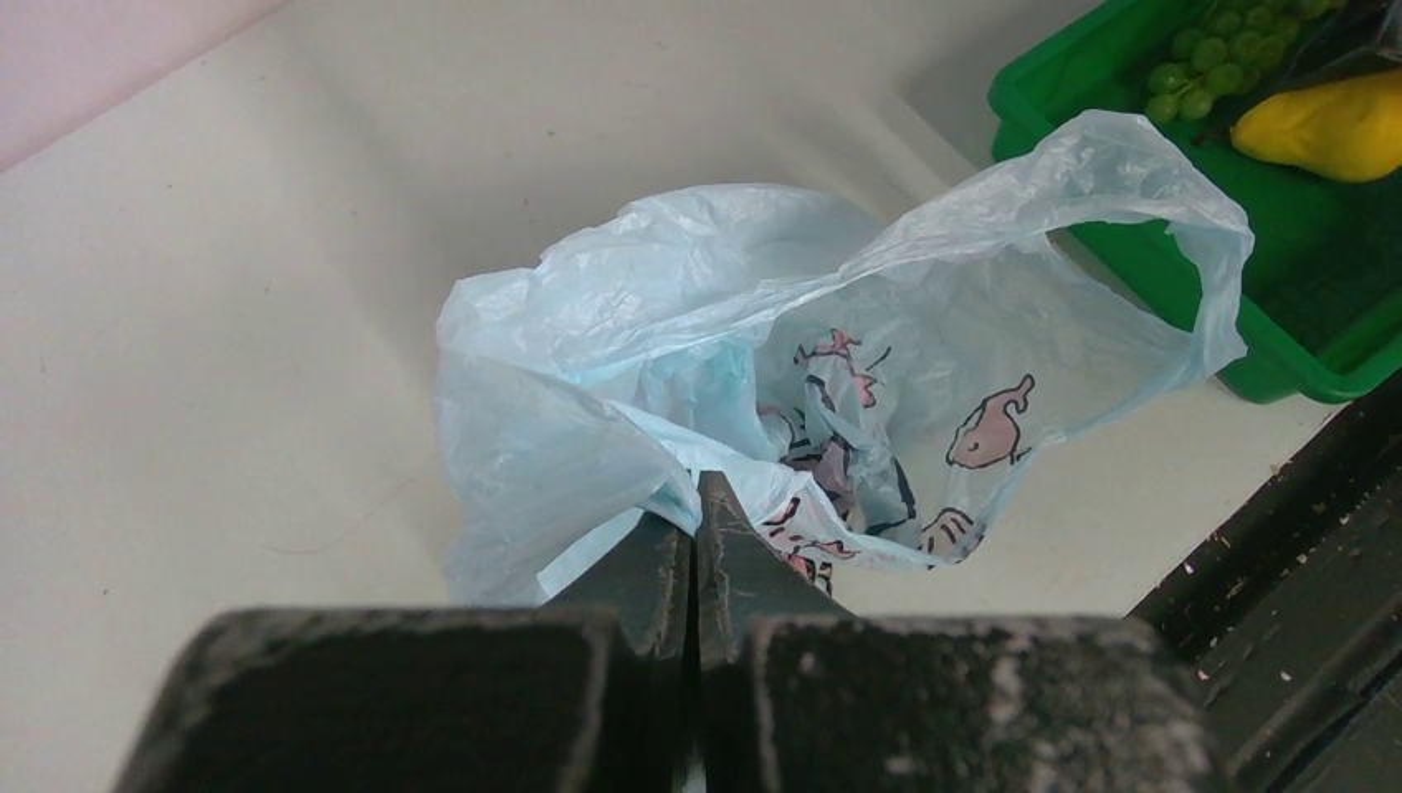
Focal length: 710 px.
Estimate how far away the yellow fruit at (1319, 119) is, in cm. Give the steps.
Actual size ~ 5.3 cm
Opposite edges: (1313, 88), (1331, 178)
Size in the image = sqrt((1331 - 1313)**2 + (178 - 88)**2) = 92 px
Distance = focal length * actual size / size in the image = 710 * 5.3 / 92 = 40.9 cm
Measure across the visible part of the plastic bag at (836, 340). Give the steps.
Actual size ~ 16.2 cm
Opposite edges: (808, 193), (881, 567)
Size in the image = sqrt((881 - 808)**2 + (567 - 193)**2) = 381 px
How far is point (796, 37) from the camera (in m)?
0.51
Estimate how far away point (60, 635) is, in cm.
40.3
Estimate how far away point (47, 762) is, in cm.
38.1
